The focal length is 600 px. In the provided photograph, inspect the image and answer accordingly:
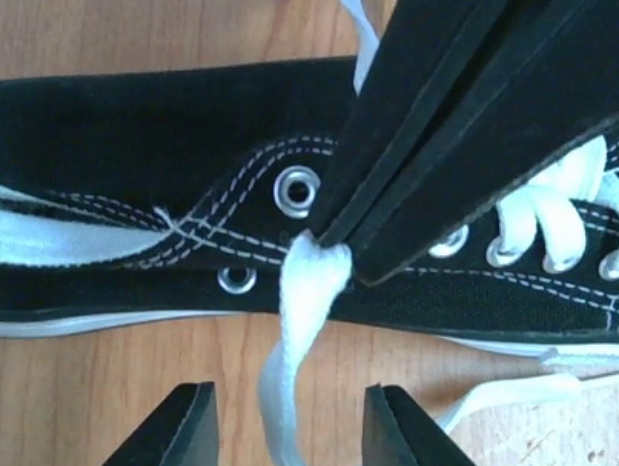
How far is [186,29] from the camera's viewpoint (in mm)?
185

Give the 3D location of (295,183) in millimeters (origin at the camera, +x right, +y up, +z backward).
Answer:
(-3, 10, -118)

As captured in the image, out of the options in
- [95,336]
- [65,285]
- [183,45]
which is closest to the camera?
[65,285]

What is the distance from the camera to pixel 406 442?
74 millimetres

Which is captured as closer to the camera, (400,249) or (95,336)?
(400,249)

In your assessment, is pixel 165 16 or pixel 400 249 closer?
pixel 400 249

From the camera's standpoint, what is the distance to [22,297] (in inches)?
5.29

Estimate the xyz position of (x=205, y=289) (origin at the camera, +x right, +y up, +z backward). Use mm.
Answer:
(-24, -13, -139)

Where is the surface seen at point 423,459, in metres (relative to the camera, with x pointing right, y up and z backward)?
(0.013, -0.026, -0.070)

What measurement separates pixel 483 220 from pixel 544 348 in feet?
0.161

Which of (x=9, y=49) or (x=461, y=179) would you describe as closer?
(x=461, y=179)

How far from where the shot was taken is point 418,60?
0.202ft

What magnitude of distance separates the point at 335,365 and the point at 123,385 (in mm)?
59

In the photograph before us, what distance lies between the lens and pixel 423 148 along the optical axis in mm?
66

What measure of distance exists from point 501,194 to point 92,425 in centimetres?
13.4

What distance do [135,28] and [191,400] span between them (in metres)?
0.135

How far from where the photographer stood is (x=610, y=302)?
0.150m

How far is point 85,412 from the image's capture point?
0.522ft

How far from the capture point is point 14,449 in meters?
0.154

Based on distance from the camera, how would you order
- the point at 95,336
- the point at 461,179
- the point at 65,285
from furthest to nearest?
the point at 95,336 > the point at 65,285 > the point at 461,179

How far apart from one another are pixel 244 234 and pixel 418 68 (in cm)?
6.2

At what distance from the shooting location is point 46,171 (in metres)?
0.134

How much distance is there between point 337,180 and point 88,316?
3.64 inches
